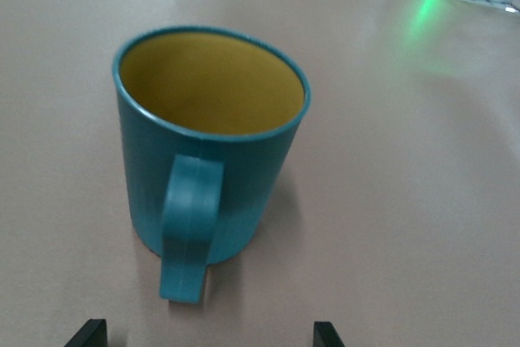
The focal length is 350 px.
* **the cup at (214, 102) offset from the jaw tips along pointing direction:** 1.4 inches
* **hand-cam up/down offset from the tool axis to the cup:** 4.3 inches up
